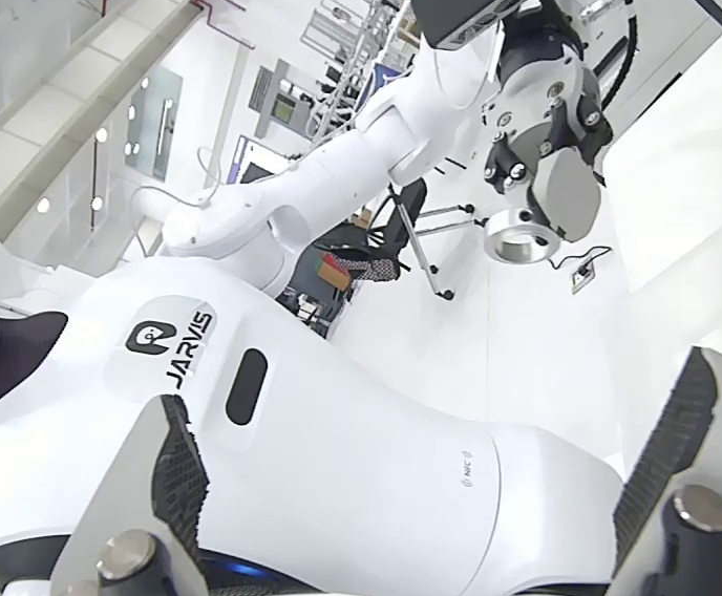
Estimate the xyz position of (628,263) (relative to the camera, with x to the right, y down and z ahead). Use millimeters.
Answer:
(334, -46, 614)

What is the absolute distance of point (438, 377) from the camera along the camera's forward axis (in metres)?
2.872

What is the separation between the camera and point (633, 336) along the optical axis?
48.7cm

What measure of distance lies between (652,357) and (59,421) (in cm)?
53.7

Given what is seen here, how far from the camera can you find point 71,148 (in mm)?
5365

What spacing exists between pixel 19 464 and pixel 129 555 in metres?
0.371

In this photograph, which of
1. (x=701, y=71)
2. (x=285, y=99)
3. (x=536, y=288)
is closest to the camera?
(x=701, y=71)

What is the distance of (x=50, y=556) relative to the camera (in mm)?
354

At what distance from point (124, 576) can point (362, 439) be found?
380mm

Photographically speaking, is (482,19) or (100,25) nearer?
(482,19)

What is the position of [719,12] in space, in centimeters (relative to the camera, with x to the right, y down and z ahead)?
(58.5, -48.3, 79.6)

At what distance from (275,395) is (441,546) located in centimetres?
20.5

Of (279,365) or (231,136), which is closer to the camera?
(279,365)

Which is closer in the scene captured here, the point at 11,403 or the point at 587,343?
the point at 11,403

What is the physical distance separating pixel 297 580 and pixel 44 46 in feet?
21.488

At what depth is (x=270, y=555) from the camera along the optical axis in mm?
388

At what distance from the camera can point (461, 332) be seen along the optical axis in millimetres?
2812

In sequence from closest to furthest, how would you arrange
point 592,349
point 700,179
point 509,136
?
1. point 509,136
2. point 700,179
3. point 592,349

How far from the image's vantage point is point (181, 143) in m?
6.129

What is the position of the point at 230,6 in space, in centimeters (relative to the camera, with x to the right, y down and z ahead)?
(-141.1, -309.7, 607.1)

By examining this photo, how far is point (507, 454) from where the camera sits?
0.490 meters

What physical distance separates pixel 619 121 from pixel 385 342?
294.9cm

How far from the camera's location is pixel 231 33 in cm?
611.2
